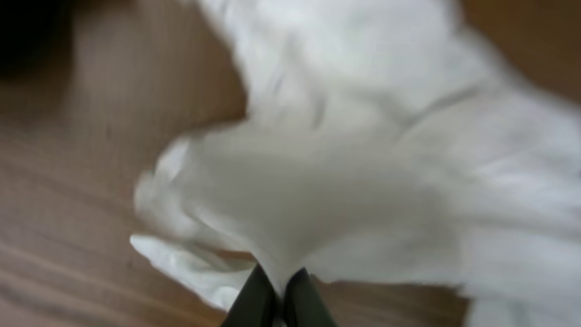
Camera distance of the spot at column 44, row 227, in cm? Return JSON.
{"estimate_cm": 22.4}
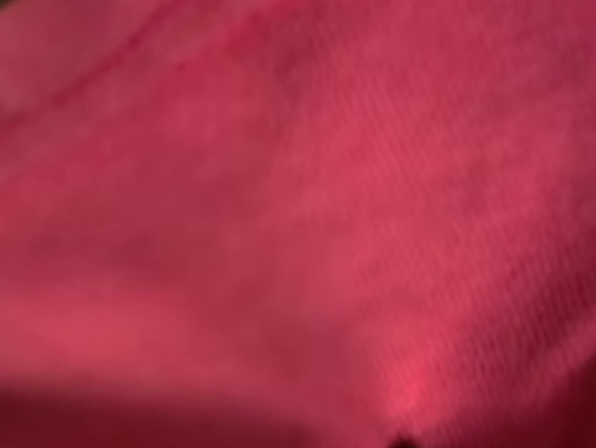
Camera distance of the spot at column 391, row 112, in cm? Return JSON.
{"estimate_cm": 8.0}
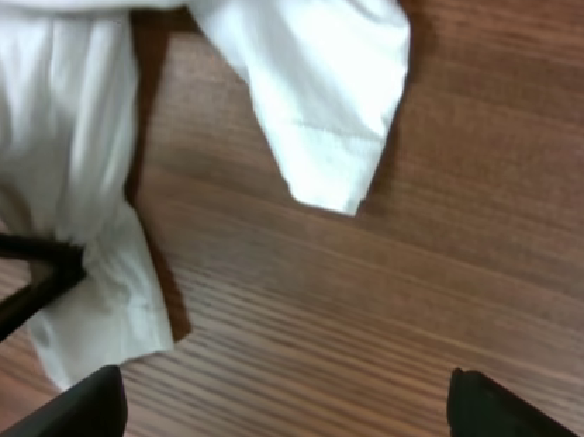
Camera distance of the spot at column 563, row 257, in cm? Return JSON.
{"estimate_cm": 17.9}
